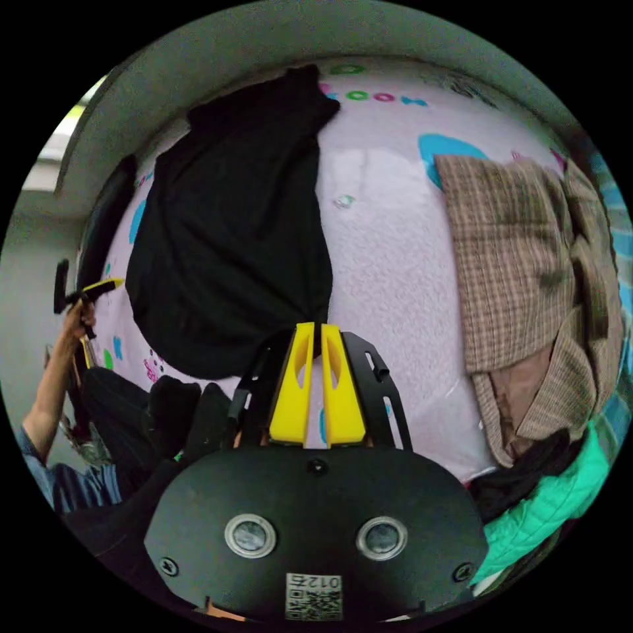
**Tell me how far into the scene pixel <198, 220> sits, measured from the camera.
[1] 8.0 in
[2] 5.2 in
[3] 3.4 in**
1

**Pixel <166, 297> or pixel <309, 237>, which one's closer?
[1] pixel <166, 297>
[2] pixel <309, 237>**
2

**Say the depth of pixel <314, 400>.
[1] 7.5 in
[2] 2.3 in
[3] 5.1 in
[4] 3.4 in**
1

**How far is pixel <213, 226> from me, looking through this camera?
[1] 4.2 in
[2] 7.8 in
[3] 1.2 in
[4] 2.3 in**
2

**depth of pixel <400, 188>
[1] 3.6 in
[2] 6.0 in
[3] 9.8 in
[4] 2.2 in**
2

**Let me know whether pixel <393, 171> is farther from the camera than 10 in.
[1] Yes
[2] No**
2

